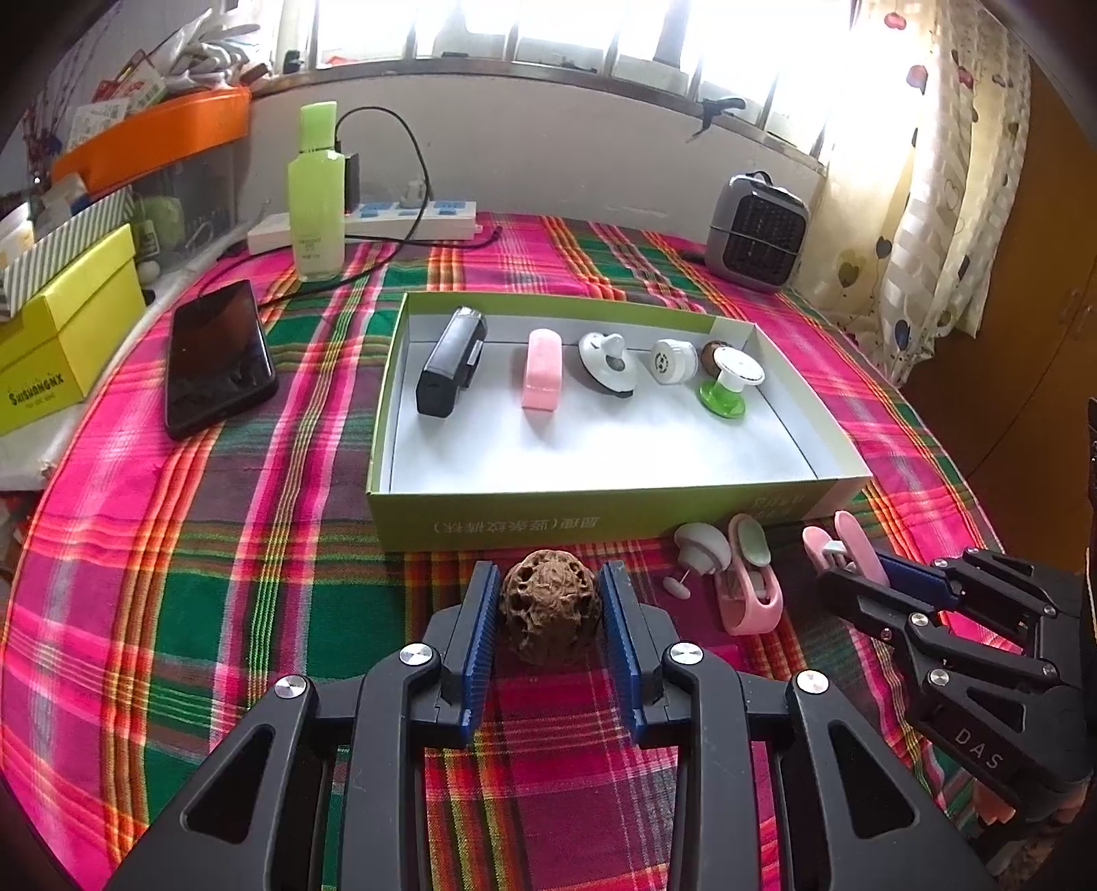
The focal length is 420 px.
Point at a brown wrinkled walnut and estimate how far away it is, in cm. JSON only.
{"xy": [550, 604], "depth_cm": 10.1}
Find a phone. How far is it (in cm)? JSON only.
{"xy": [219, 357], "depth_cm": 19.7}
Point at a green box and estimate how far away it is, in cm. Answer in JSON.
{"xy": [600, 468], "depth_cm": 19.7}
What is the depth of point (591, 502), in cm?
14.4
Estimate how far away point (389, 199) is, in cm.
48.1
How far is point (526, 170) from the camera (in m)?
0.495
